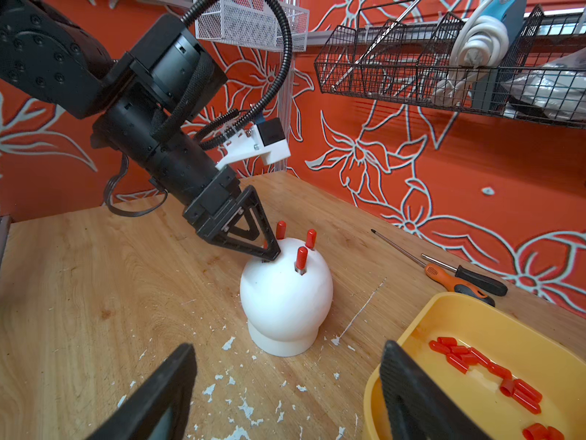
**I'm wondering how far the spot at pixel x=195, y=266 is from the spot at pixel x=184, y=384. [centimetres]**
37.7

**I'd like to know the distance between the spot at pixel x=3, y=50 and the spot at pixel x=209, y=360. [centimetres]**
31.5

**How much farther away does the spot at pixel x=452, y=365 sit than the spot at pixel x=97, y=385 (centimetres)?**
5.8

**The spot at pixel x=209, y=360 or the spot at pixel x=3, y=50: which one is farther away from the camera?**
spot at pixel x=209, y=360

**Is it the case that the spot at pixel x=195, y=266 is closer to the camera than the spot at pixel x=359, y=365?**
no

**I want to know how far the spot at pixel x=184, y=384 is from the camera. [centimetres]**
8.7

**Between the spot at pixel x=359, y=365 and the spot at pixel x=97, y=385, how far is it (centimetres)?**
29.7

